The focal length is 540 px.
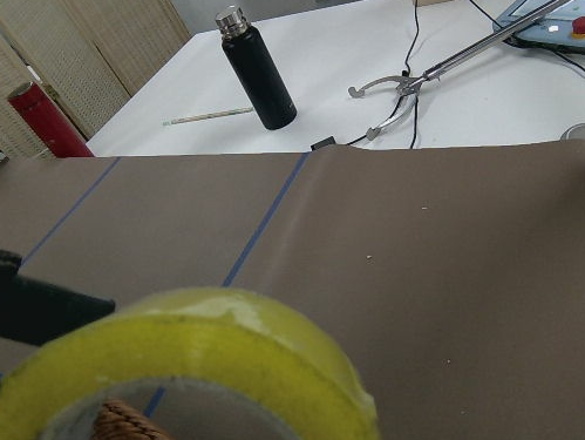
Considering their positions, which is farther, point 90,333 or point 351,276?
point 351,276

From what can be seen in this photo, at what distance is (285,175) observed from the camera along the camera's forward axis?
0.718 metres

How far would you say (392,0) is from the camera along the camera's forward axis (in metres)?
1.228

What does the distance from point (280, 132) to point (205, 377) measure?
0.898 m

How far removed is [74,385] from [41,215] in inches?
34.80

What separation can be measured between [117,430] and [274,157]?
1.358ft

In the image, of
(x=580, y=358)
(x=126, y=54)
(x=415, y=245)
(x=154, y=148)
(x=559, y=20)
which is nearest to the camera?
(x=580, y=358)

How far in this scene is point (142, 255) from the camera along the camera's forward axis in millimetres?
725

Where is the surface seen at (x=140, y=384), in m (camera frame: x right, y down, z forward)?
(-0.037, 0.040, 0.136)

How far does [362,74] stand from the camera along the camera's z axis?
1034mm

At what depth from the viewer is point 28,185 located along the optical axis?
1.048m

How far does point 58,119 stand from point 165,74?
0.435 metres

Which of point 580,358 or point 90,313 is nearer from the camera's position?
point 90,313

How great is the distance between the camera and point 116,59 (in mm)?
2126

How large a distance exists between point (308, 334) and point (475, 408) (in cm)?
30.5

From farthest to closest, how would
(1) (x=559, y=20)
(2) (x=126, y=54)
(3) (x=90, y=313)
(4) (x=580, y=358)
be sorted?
(2) (x=126, y=54), (1) (x=559, y=20), (4) (x=580, y=358), (3) (x=90, y=313)

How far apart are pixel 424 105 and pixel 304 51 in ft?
1.427

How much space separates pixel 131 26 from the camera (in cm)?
219.5

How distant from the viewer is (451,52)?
3.179 ft

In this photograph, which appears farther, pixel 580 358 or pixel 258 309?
pixel 580 358

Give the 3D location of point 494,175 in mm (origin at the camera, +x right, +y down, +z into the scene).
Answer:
(212, -47, 560)

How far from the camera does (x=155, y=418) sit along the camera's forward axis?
20.62 inches

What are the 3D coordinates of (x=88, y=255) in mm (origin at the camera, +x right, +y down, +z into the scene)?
(-289, 50, 780)
